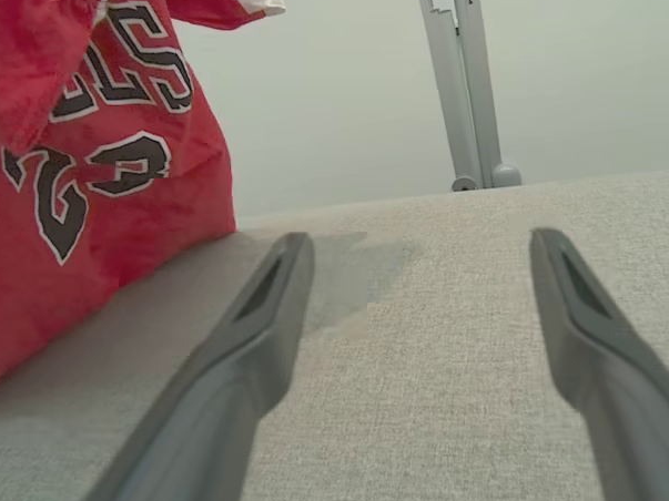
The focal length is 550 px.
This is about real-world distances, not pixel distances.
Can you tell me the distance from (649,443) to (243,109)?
2.659 feet

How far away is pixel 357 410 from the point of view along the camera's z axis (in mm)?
276

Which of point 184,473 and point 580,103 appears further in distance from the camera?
point 580,103

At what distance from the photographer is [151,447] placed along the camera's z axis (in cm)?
6.9

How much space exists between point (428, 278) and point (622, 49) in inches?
19.13

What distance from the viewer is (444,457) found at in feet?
0.788

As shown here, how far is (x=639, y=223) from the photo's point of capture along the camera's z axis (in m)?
0.341

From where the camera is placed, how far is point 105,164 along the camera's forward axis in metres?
0.375

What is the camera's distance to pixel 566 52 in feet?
2.131

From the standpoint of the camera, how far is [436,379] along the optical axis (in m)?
0.276

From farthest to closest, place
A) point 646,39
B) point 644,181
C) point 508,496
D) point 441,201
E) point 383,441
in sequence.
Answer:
point 646,39 > point 441,201 > point 644,181 > point 383,441 > point 508,496

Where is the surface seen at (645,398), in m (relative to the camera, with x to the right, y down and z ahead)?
(0.041, 0.020, 0.069)

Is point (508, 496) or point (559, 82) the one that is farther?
point (559, 82)

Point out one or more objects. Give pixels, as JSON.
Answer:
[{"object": "garment", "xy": [24, 137]}]

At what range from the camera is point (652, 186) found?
38.1cm

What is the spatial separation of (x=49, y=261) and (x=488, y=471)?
0.987 ft

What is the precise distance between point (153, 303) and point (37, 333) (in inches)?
2.92

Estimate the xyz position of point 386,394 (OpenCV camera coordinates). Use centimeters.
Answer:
(2.7, 7.1, 27.9)
